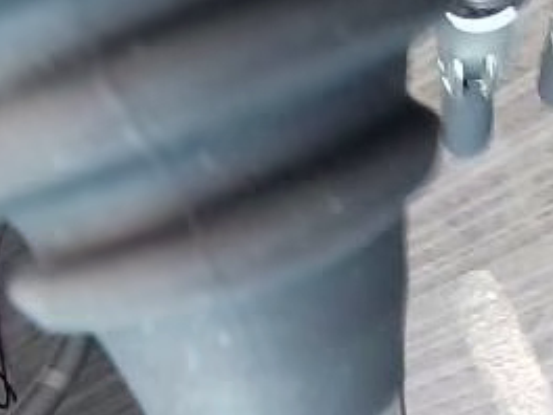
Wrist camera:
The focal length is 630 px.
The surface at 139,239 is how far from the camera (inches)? From the viewpoint of this photo, the surface at 139,239 is 1.9 inches away.
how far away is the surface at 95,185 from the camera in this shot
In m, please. The camera sees the surface at 95,185 at a depth of 0.043 metres.
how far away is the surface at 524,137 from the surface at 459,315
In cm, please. From the surface at 459,315 to the surface at 524,137 it is 17.3 centimetres.
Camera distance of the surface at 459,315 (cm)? The surface at 459,315 is at a depth of 59.5 centimetres.
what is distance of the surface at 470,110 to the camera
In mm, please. Along the camera's viewing axis, the surface at 470,110 is 177 millimetres out.
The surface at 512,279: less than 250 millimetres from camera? Nope.
